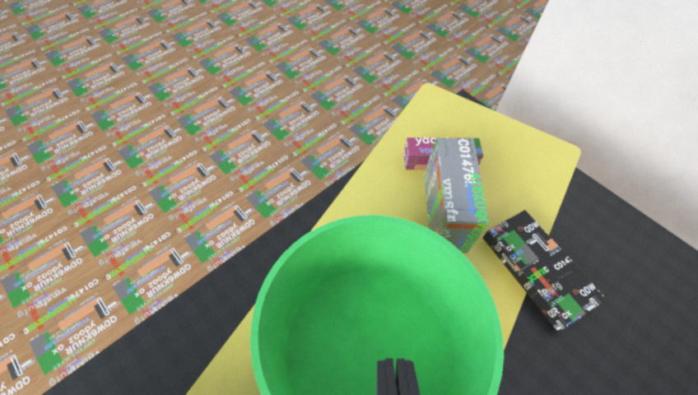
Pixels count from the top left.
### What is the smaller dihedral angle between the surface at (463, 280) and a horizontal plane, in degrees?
88

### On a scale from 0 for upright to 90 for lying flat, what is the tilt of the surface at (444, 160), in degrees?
89

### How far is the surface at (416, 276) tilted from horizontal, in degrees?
82

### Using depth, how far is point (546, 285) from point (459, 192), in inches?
4.6

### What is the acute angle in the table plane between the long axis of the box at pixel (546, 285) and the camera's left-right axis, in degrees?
61

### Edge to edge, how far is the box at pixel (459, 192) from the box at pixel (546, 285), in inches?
0.7

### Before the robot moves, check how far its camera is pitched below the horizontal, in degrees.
58

